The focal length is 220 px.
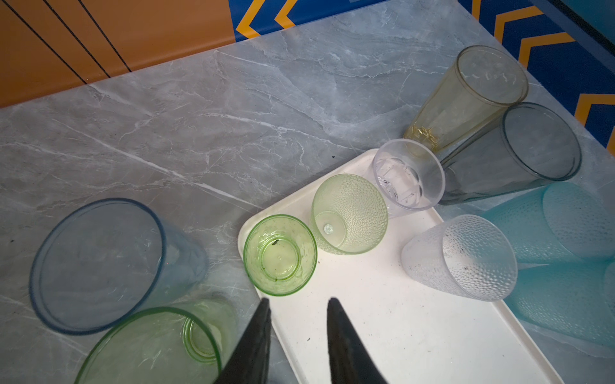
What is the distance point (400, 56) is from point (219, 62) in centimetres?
35.9

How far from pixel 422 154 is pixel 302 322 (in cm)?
24.3

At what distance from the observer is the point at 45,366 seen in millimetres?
234

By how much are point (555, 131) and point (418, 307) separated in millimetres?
238

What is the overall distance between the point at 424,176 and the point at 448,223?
7.2cm

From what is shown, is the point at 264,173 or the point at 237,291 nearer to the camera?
the point at 237,291

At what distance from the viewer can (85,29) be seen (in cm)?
32.2

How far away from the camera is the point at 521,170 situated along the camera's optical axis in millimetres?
209

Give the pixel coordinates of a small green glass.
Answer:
(280, 255)

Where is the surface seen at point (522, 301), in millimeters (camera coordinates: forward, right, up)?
(271, 280, -134)

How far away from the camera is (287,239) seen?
290 mm

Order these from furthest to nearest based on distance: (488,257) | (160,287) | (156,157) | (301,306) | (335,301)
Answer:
(156,157) → (301,306) → (488,257) → (160,287) → (335,301)

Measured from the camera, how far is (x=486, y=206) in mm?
345

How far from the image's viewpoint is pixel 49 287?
0.14 m

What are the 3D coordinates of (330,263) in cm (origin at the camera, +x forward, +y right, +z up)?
(29.2, 4.2, -9.5)

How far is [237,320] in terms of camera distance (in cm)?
26.2

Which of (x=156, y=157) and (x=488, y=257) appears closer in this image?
(x=488, y=257)

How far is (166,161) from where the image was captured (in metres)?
0.32
